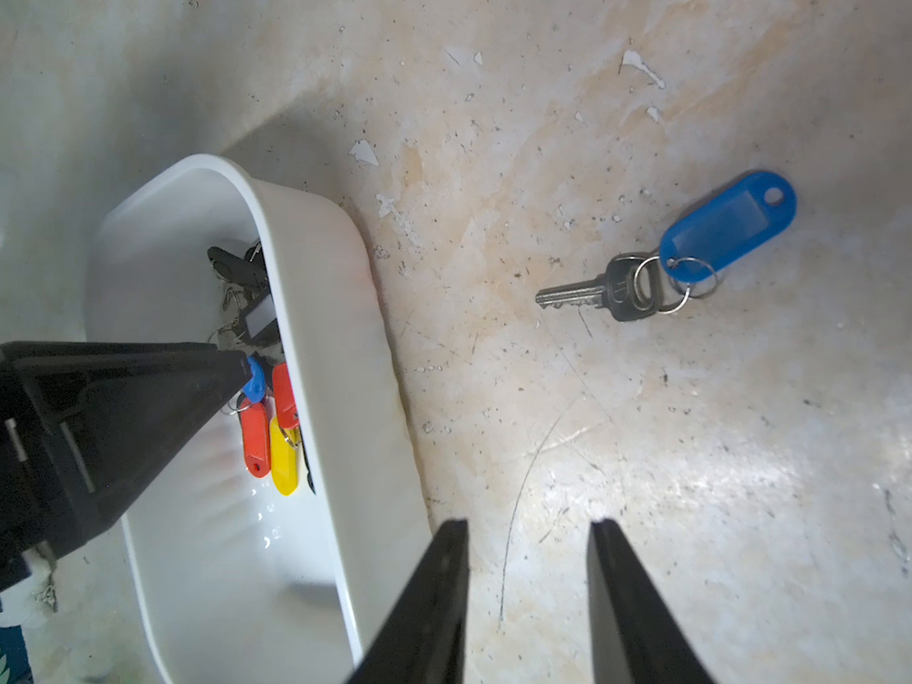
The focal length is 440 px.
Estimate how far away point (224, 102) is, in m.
0.277
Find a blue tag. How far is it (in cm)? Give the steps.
Pixel: (747, 213)
Endpoints: (709, 199), (744, 253)
Apparent size = √((744 - 709)² + (253 - 199)²) = 64 px
True size ≈ 2.1 cm
Distance from the camera = focal length · true size / apparent size = 440 · 2.1 / 64 = 14.4 cm
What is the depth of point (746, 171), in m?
0.156
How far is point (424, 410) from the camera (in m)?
0.224
